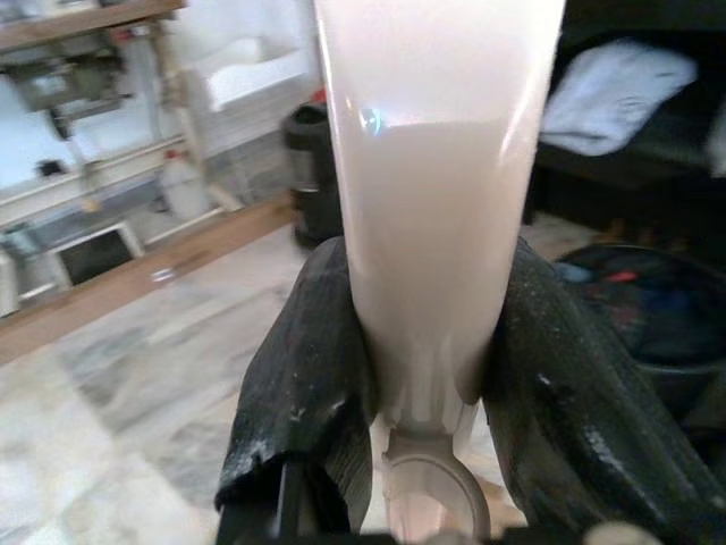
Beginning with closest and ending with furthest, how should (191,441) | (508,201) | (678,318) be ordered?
(508,201), (678,318), (191,441)

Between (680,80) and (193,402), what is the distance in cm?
114.0

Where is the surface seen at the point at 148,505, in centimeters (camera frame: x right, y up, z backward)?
(-39.8, -44.5, -83.2)

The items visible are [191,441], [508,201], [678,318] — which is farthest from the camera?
[191,441]

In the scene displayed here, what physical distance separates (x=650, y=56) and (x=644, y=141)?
0.164 metres

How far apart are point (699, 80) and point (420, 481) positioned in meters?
1.010

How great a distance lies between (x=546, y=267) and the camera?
0.071 metres

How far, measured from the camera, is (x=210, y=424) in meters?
0.953

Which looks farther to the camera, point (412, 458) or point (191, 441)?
point (191, 441)

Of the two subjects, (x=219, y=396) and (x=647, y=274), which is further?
(x=219, y=396)

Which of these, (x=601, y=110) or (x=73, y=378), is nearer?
(x=601, y=110)

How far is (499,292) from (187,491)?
952 millimetres

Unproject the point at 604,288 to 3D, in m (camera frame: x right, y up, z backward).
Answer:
(0.408, -0.042, -0.769)

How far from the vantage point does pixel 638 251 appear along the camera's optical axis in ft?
2.661

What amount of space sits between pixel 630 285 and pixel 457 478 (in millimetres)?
818

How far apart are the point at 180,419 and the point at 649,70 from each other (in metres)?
1.125

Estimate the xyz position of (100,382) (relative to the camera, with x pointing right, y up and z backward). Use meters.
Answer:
(-0.636, -0.284, -1.091)

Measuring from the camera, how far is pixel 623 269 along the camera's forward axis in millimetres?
787

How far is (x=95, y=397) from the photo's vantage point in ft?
3.456

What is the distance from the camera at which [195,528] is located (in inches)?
30.99

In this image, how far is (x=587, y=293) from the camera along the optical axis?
2.524ft

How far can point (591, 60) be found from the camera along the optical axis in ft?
2.685

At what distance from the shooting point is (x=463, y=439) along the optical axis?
0.077 meters
